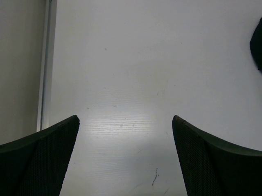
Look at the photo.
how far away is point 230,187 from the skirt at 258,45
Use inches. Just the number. 19.1
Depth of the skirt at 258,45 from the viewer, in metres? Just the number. 0.413
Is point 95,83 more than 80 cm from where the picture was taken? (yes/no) no
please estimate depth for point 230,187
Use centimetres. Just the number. 6.5
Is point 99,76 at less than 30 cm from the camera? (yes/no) no
